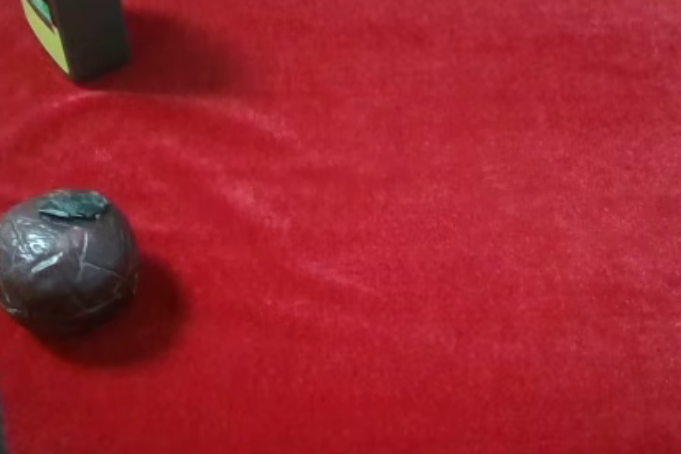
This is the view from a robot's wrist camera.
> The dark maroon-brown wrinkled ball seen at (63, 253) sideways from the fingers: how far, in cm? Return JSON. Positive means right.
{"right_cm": -11.3}
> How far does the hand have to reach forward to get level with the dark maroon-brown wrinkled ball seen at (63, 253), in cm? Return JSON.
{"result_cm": 24.5}
